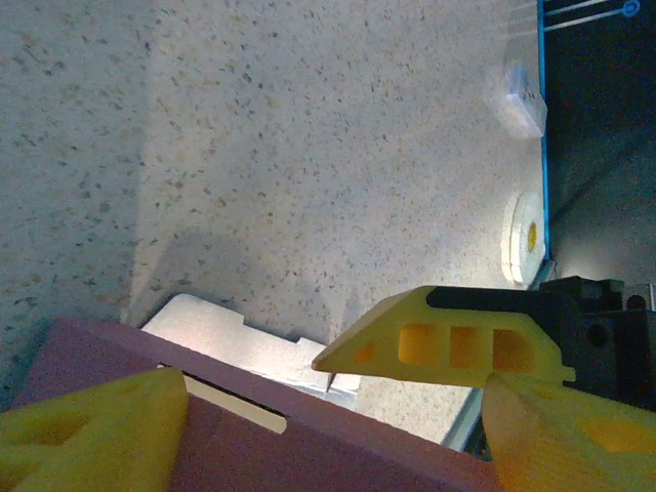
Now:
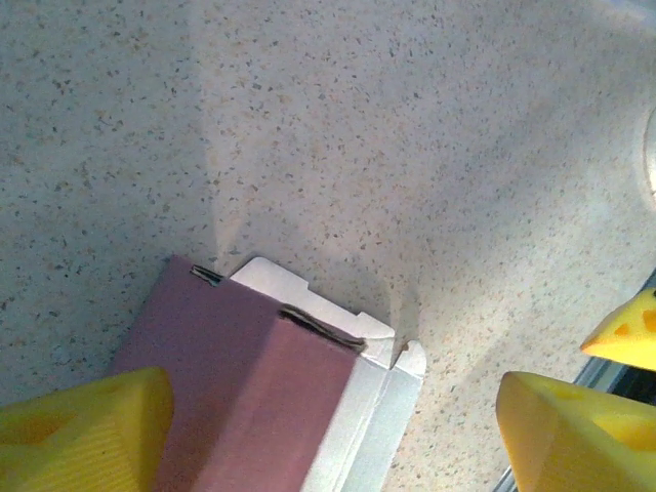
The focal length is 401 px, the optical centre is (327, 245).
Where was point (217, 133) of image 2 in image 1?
[193, 121]
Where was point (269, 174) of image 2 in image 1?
[241, 187]
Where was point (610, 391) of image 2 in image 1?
[467, 434]
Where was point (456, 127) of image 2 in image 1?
[407, 177]
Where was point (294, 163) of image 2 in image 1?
[269, 179]
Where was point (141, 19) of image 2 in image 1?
out of view
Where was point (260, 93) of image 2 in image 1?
[250, 87]
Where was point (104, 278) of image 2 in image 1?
out of view
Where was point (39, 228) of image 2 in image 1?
out of view
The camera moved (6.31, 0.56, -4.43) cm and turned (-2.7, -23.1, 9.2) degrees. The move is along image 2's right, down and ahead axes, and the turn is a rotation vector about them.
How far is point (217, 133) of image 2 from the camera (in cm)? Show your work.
Same point in image 1: (193, 121)
Lens distortion: small
Without the rotation = (193, 121) rotated by (2.7, 23.1, -9.2) degrees = (339, 117)
Disparity in x = 339 − 217 = 122 px
Pixels from centre = 339 − 327 = 12 px
Depth = (focal length × move right − pixels from centre × move ahead) / disparity = (401 × 6.31 − 12 × (-4.43)) / 122 = (2530.31 − (-53.16)) / 122 = 2583.47 / 122 = 21.2 cm
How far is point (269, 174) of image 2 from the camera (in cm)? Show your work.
Same point in image 1: (241, 187)
Lens distortion: small
Without the rotation = (241, 187) rotated by (2.7, 23.1, -9.2) degrees = (394, 169)
Disparity in x = 394 − 269 = 125 px
Pixels from centre = 394 − 327 = 67 px
Depth = (focal length × move right − pixels from centre × move ahead) / disparity = (401 × 6.31 − 67 × (-4.43)) / 125 = (2530.31 − (-296.81)) / 125 = 2827.12 / 125 = 22.6 cm
